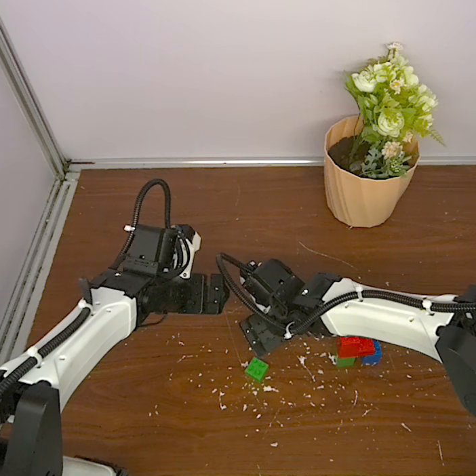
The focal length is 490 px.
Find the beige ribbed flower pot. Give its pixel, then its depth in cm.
(357, 201), 100.3 cm
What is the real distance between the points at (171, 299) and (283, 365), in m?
0.28
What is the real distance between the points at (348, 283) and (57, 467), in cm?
39.1
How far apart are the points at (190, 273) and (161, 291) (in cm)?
11.9
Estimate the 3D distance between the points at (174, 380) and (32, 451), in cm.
47.9
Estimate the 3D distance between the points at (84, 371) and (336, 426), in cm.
48.2
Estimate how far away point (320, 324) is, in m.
0.66
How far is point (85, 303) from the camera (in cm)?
56.1
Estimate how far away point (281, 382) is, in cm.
88.3
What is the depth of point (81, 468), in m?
0.57
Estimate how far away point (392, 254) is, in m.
1.07
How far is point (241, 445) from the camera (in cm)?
82.1
